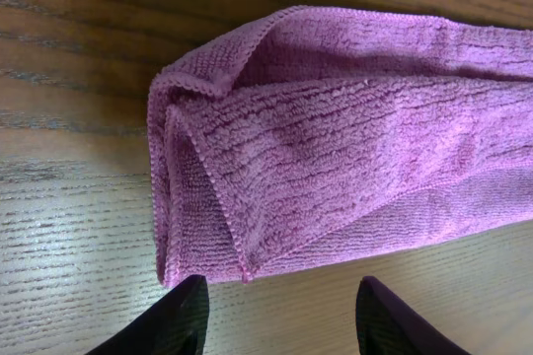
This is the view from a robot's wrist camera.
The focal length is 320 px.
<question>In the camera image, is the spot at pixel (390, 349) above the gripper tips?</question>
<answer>no</answer>
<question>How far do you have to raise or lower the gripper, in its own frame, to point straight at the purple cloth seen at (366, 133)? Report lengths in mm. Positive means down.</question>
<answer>-28</answer>
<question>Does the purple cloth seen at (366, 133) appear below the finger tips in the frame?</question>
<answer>no</answer>
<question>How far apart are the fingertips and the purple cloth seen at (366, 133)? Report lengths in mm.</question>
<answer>79</answer>
